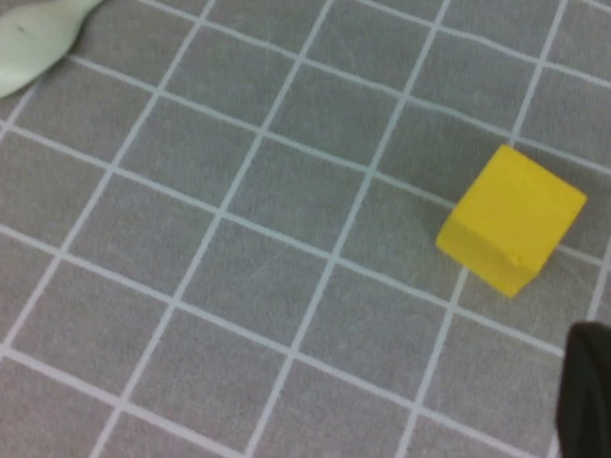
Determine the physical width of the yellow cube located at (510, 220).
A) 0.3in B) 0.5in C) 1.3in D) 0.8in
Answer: C)
